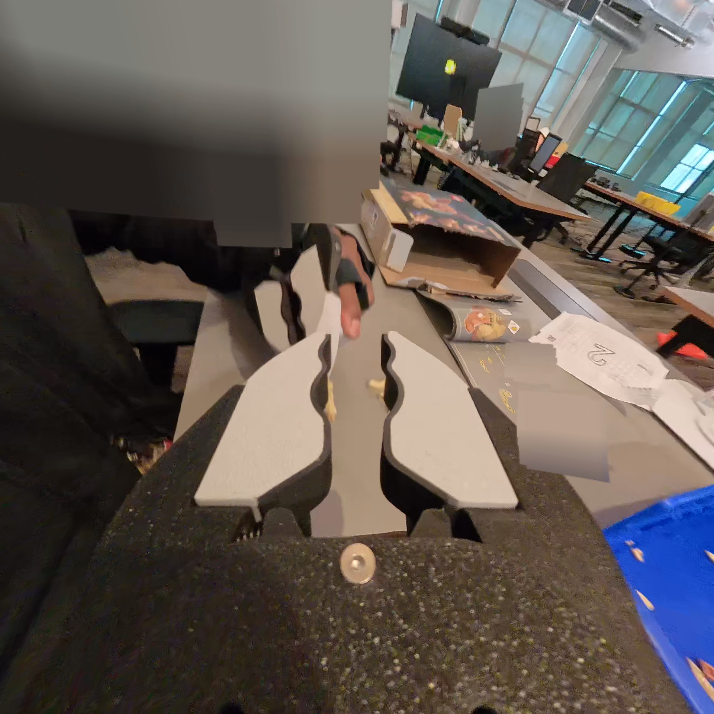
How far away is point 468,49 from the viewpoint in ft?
14.080

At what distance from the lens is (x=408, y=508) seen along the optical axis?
73 millimetres

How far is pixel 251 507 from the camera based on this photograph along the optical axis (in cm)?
6.2

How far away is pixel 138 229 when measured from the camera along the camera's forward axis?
324 millimetres

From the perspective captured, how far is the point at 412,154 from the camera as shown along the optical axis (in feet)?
15.116

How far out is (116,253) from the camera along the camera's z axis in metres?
1.691

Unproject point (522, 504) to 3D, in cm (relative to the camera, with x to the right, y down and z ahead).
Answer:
(3.5, 3.1, 6.3)

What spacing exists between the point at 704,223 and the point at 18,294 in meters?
4.720

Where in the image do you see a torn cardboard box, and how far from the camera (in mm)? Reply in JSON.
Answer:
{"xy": [444, 247], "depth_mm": 663}

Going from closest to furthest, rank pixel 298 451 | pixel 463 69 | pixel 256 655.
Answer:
pixel 256 655 → pixel 298 451 → pixel 463 69

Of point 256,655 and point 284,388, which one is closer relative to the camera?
point 256,655

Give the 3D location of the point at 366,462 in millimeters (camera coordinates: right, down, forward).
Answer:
(8, 90, 256)

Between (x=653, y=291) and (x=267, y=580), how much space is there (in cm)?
545.3

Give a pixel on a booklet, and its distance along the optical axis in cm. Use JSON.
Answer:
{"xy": [486, 324], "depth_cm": 40.2}

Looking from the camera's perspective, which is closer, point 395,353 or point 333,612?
point 333,612

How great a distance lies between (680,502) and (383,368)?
19.8cm

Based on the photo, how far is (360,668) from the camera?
0.039 meters

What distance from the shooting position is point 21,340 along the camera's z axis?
19.1 centimetres

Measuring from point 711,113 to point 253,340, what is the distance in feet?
27.450
